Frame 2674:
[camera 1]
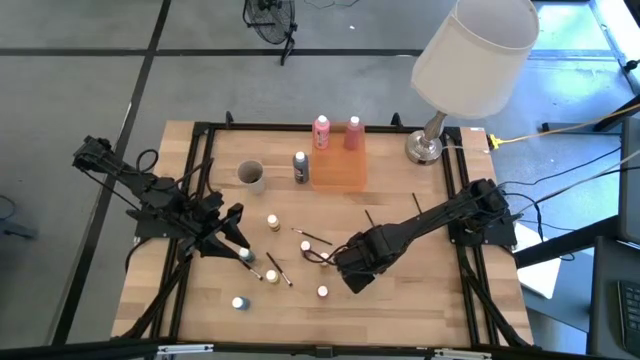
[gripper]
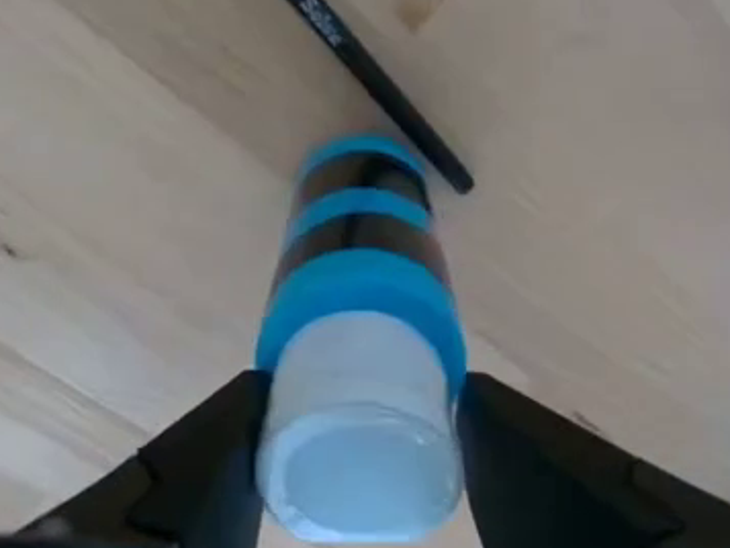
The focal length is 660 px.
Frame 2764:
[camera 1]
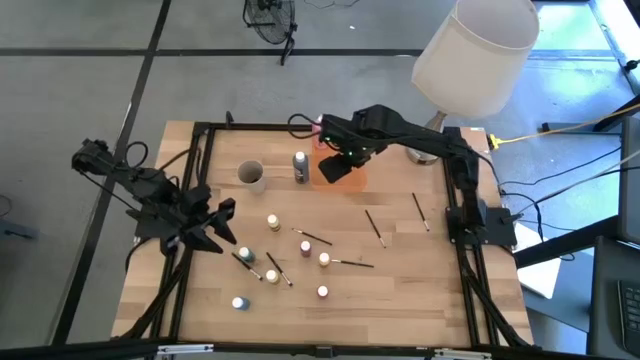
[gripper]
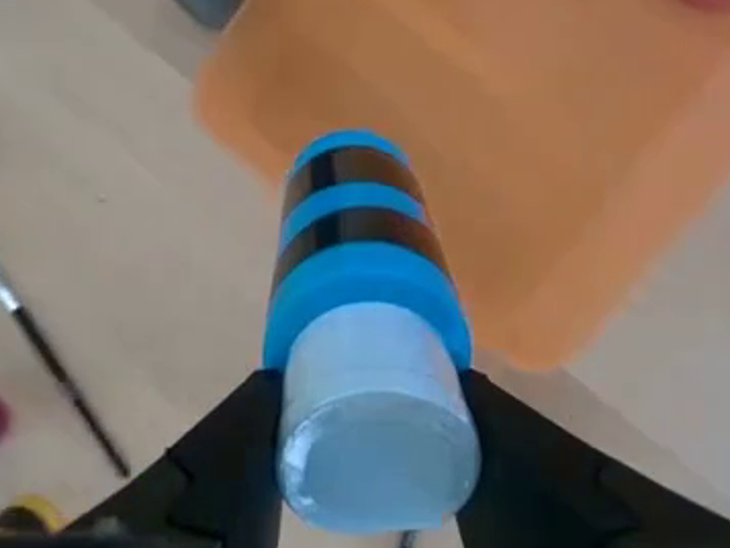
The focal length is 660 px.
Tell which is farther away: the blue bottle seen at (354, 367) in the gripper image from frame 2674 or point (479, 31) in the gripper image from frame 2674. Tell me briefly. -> Farther: point (479, 31) in the gripper image from frame 2674
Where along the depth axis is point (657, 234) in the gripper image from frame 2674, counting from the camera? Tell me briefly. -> Roughly 0.182 m.
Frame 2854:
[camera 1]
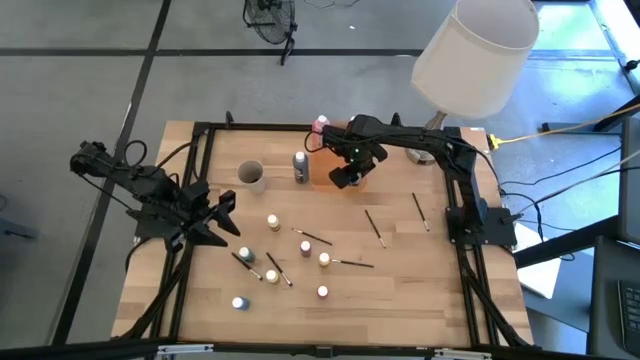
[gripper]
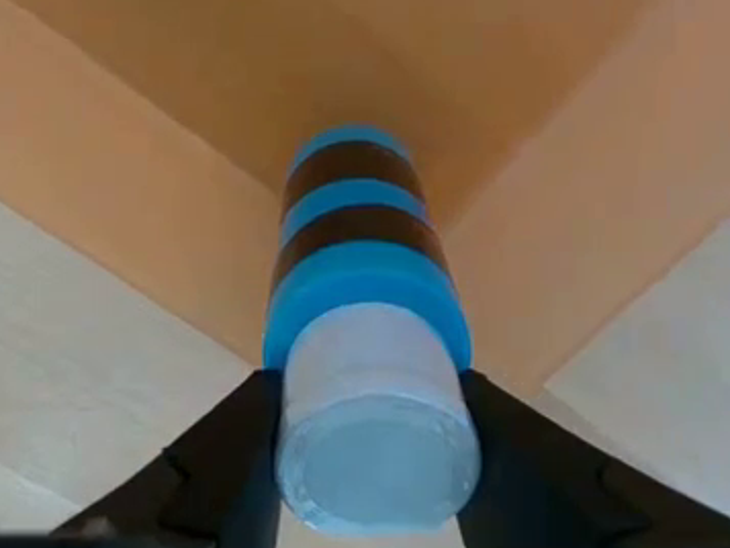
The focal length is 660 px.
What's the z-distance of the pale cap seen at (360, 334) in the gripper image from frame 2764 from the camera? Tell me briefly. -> Around 0.089 m.
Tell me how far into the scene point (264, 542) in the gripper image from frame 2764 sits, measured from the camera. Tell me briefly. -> I'd say 0.080 m.
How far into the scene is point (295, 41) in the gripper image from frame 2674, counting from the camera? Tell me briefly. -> I'd say 0.154 m.
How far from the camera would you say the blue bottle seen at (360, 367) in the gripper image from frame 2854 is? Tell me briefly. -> That's 0.082 m.
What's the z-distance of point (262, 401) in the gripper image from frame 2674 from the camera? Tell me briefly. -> 0.093 m.
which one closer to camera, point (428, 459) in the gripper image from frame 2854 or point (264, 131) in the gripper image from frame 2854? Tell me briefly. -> Point (428, 459) in the gripper image from frame 2854 is closer.
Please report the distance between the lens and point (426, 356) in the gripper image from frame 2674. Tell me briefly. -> Maybe 0.095 m.
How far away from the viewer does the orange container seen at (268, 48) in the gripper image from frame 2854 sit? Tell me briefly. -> I'd estimate 0.168 m.
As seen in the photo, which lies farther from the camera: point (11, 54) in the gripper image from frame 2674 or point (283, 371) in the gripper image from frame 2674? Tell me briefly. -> Looks like point (11, 54) in the gripper image from frame 2674.
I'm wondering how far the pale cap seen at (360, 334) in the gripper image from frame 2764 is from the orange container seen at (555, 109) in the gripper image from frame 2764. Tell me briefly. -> It comes to 0.266 m.
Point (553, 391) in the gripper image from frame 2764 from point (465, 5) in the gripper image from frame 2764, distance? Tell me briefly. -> Close to 0.192 m.
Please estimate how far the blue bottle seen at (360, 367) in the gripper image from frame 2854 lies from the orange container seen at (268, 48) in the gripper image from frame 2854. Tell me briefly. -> Best guess: 0.113 m.
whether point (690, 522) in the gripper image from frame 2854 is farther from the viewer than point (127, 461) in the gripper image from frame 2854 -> no
